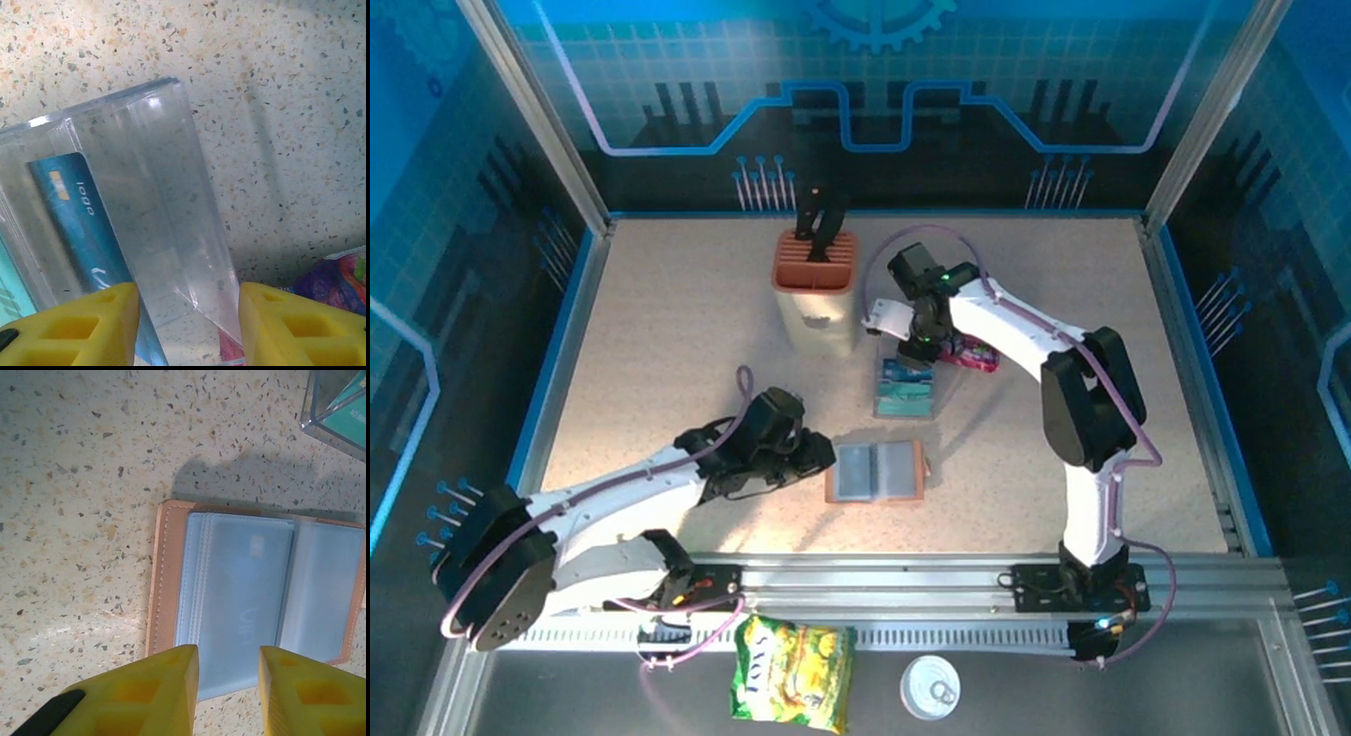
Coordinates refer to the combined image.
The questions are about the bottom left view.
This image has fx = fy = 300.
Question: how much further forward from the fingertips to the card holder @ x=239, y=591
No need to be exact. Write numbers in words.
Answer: Six centimetres

